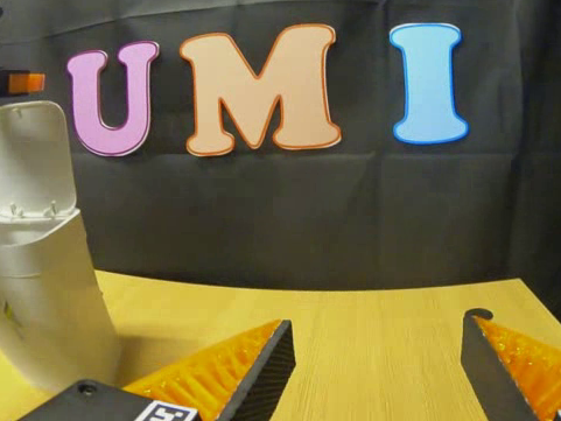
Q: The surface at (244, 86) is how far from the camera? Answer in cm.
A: 77.6cm
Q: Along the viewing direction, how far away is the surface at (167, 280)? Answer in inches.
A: 36.8in
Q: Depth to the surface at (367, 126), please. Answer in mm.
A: 740mm
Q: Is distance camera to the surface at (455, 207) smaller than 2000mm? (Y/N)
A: Y
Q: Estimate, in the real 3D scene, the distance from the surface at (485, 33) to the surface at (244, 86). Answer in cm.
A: 53.2cm
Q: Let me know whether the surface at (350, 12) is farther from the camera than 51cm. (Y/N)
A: Y
